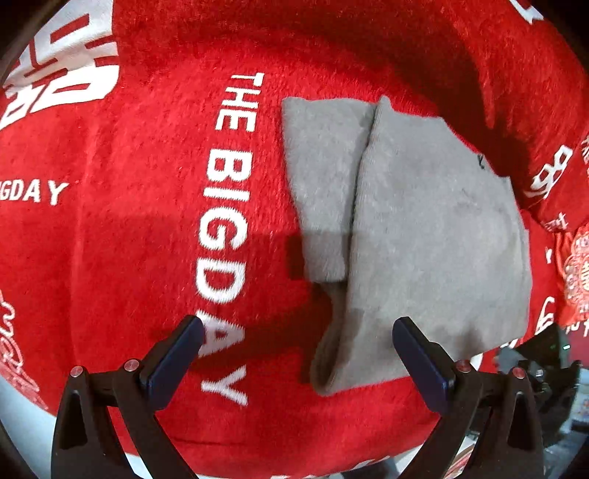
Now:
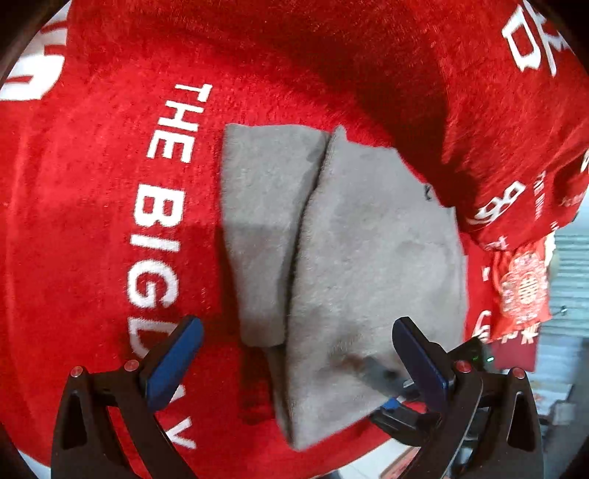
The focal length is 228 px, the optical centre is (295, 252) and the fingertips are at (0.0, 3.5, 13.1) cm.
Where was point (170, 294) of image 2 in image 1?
[239, 236]
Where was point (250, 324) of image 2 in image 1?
[314, 259]
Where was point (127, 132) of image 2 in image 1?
[195, 112]
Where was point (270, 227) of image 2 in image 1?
[331, 175]
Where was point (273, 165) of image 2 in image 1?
[328, 128]
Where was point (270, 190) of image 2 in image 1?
[327, 147]
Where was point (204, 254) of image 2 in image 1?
[271, 201]
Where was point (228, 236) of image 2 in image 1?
[293, 184]
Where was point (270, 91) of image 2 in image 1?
[317, 74]
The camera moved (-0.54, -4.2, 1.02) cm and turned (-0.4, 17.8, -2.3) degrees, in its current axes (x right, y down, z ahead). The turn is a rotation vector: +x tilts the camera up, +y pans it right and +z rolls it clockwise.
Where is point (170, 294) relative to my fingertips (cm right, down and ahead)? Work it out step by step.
In image 1: (239, 236)
Lens distortion: too large to triangulate
Depth ≈ 12.9 cm
Right of the camera ≈ -8.0 cm
Down from the camera ≈ 2.7 cm
Offset = (right, down, depth) − fingertips = (-8.0, 2.7, 12.9) − (0.0, 3.5, 13.1) = (-8.0, -0.8, -0.2) cm
Is that point where the fingertips would close? no
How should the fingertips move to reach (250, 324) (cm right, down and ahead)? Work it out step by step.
In image 1: (314, 259)
Lens distortion: small
Without the rotation = (314, 259) rotated by (0.4, -17.8, 2.3) degrees = (242, 257)
Parallax in y = 257 − 324 = -67 px
Pixels from centre = 257 − 252 = 5 px
Depth = (focal length × move down − pixels from centre × move ahead) ÷ parallax = (228 × (-4.2) − 5 × 1.02) ÷ (-67) = (-957.6 − 5.1) ÷ (-67) = -962.7 ÷ (-67) = 14.4 cm
Right of the camera ≈ -2.9 cm
Down from the camera ≈ 4.7 cm
Offset = (right, down, depth) − fingertips = (-2.9, 4.7, 14.4) − (0.0, 3.5, 13.1) = (-2.9, 1.2, 1.3) cm
Is that point where the fingertips would close? maybe
